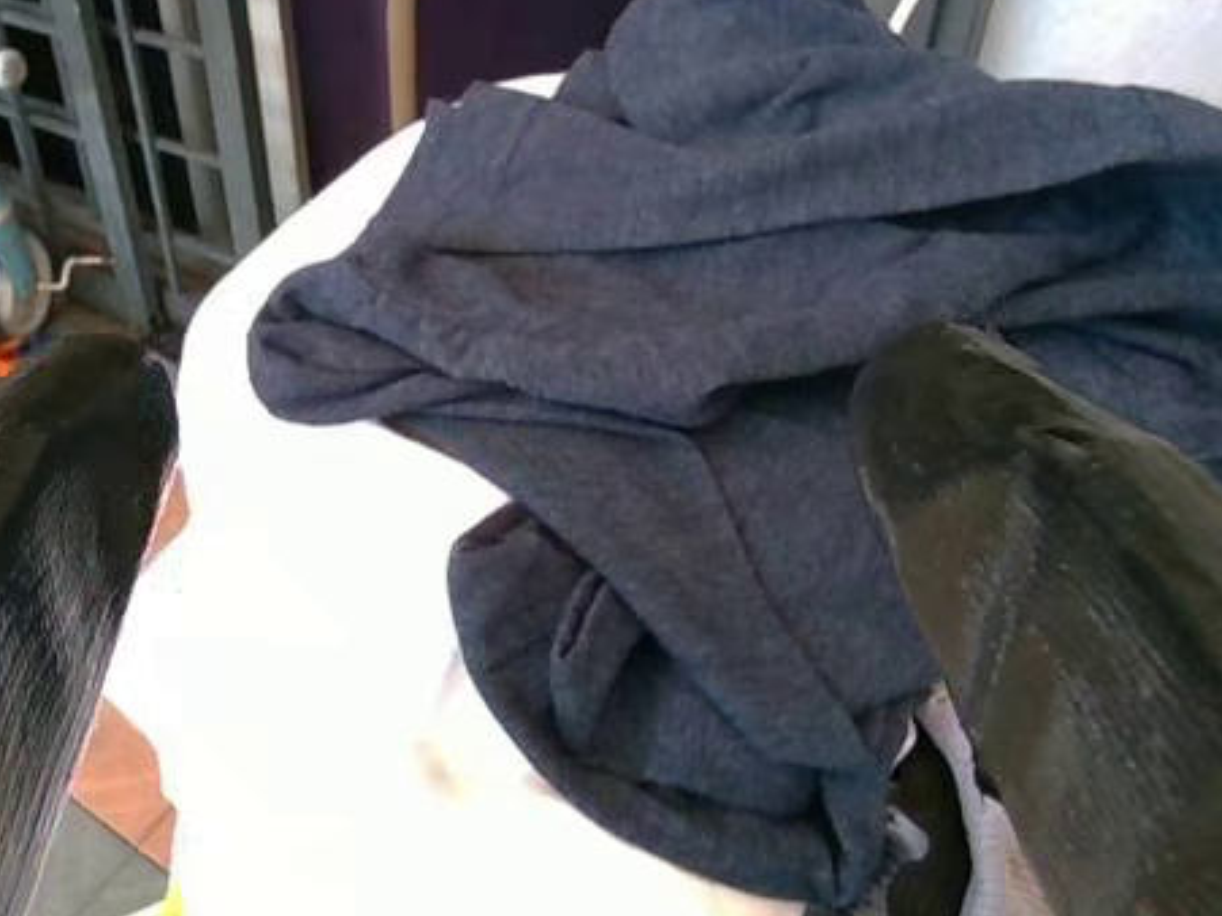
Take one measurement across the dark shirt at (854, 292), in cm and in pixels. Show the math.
Physical size ~ 15.8 cm
Endpoints: (474, 680), (1061, 82)
Apparent size = sqrt((1061 - 474)**2 + (680 - 82)**2) = 838 px
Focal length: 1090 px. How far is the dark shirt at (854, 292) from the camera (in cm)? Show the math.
Depth = focal length * physical size / apparent size = 1090 * 15.8 / 838 = 20.6 cm
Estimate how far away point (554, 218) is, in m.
0.245
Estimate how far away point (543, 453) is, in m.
0.207
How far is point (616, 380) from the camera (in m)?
0.202
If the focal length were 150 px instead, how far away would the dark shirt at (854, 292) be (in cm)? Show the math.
Depth = focal length * physical size / apparent size = 150 * 15.8 / 838 = 2.8 cm
